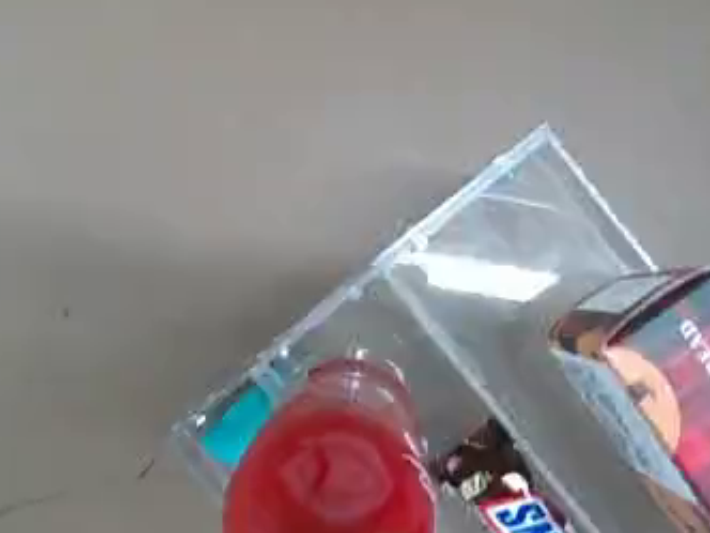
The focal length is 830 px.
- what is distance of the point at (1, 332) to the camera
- 0.472 m
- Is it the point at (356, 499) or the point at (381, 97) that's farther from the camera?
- the point at (381, 97)
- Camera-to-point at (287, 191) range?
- 0.468 m
